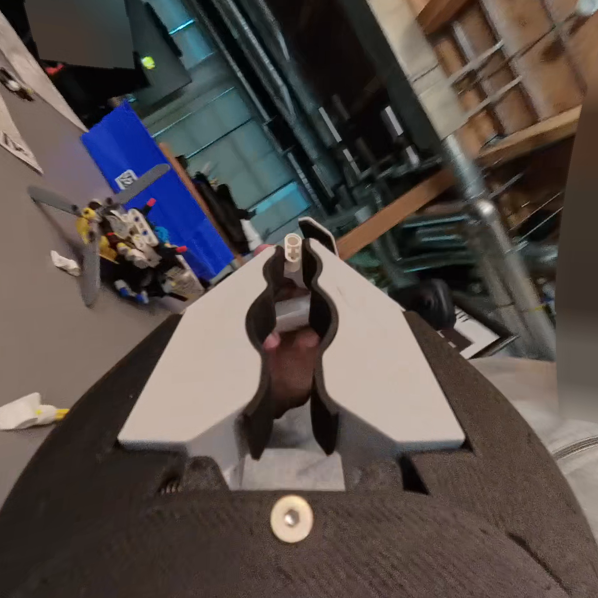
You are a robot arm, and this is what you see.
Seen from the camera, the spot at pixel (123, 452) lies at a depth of 64 mm.
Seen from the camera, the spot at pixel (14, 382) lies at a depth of 149 mm.
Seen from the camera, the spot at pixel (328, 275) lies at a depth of 111 mm.
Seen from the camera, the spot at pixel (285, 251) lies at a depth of 136 mm.
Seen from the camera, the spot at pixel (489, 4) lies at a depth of 2511 mm.
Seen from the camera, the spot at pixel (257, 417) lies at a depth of 73 mm.
